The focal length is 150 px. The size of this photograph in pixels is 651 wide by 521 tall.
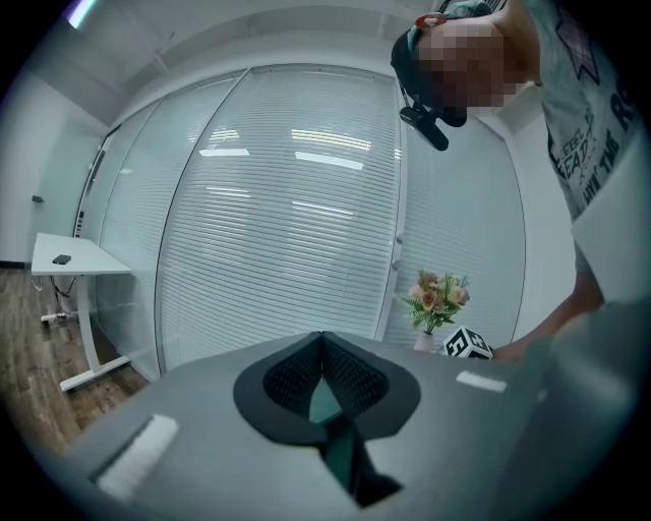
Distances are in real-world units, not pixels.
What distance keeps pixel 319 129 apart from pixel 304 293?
0.769 metres

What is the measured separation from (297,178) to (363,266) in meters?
0.458

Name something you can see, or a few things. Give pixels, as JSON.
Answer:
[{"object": "white desk", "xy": [72, 268]}]

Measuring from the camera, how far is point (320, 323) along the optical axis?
1.900 feet

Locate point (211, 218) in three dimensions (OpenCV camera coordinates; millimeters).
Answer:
(-512, -181, 598)

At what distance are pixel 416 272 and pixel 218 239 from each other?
2.829 feet

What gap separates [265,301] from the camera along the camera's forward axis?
585 millimetres

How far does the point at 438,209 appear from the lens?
0.599m

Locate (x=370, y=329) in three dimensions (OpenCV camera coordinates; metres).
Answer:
(0.191, 0.289, 0.573)

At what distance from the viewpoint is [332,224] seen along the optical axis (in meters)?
0.598

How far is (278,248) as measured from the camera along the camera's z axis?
0.594m

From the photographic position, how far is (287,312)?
58.2cm

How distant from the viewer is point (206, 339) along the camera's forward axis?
1.896 feet

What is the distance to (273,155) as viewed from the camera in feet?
2.009

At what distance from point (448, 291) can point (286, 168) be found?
0.729 m
